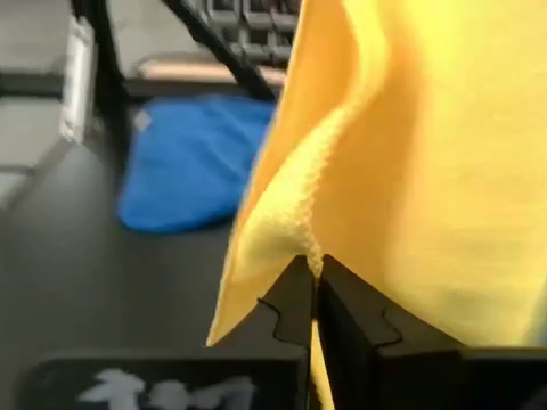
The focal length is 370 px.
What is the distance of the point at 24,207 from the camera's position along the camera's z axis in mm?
324

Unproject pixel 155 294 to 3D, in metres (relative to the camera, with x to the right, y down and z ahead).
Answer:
(-0.083, 0.063, 0.260)

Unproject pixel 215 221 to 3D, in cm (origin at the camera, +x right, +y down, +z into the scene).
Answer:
(-5.0, 1.4, 32.4)

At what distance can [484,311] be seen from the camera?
125mm

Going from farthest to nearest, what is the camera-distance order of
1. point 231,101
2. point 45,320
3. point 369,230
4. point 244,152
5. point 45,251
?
point 231,101 → point 244,152 → point 45,251 → point 45,320 → point 369,230

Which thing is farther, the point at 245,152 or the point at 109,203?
the point at 245,152

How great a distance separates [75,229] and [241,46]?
6.005 ft

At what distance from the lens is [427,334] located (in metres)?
0.06

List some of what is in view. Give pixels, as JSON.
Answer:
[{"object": "yellow towel", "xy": [292, 232]}]

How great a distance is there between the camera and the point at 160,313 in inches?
9.74

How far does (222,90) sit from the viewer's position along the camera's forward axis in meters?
0.53

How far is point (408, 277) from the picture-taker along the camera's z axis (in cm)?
13.1

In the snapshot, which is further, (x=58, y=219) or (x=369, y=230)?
(x=58, y=219)

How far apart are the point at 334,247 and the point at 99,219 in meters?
0.25

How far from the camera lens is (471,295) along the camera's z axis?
0.13 metres

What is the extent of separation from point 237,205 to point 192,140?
0.13 m

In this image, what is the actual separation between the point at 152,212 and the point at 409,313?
284 mm

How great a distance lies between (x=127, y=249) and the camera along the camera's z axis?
0.29 meters
